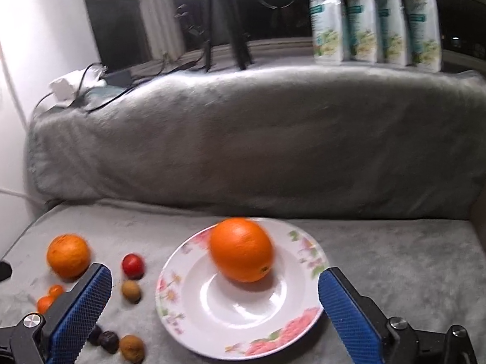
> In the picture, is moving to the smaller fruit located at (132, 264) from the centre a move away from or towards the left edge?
towards
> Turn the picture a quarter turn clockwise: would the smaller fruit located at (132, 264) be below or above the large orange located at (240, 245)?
above
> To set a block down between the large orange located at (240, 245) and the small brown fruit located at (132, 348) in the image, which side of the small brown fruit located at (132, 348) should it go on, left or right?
right
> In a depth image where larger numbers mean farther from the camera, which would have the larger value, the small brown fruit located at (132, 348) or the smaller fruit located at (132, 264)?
the smaller fruit
